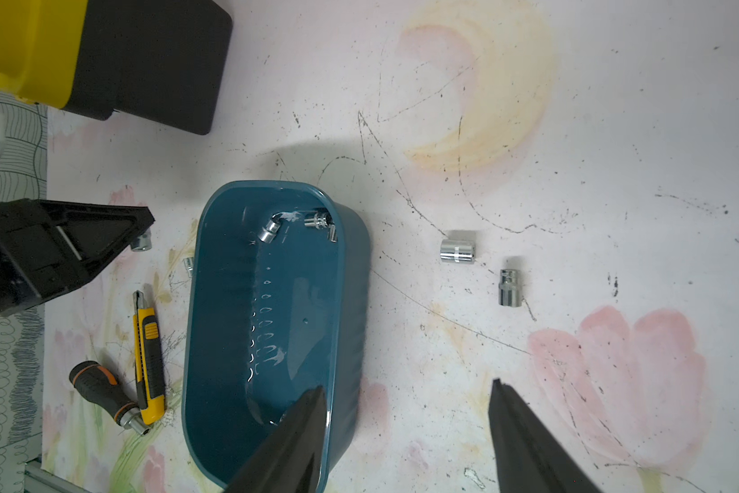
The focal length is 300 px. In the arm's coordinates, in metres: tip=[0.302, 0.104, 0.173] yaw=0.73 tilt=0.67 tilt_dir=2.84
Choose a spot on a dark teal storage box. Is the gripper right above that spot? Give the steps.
Dark teal storage box: at (285, 332)
Where the gripper would land: (480, 320)
Offset right in the picture ≈ -0.200 m
Offset up in the picture ≈ -0.025 m
Picture right, in the arm's axes = (cos(yaw), sin(yaw)) = (cos(0.73), sin(0.73)) = (0.745, 0.667)
Picture up, in the arm's axes = (-sin(yaw), cos(yaw)) = (-0.667, 0.745)
Move = offset right × picture right + offset up × picture up = -0.200 × (0.745, 0.667) + (-0.025) × (-0.667, 0.745) = (-0.132, -0.152) m
Target = tip + move = (0.302, 0.104) + (-0.132, -0.152) = (0.170, -0.048) m
Length of the move = √((-0.132)² + (-0.152)²) = 0.201 m
Lined up (within 0.02 m)? 0.201 ≥ 0.02, so no
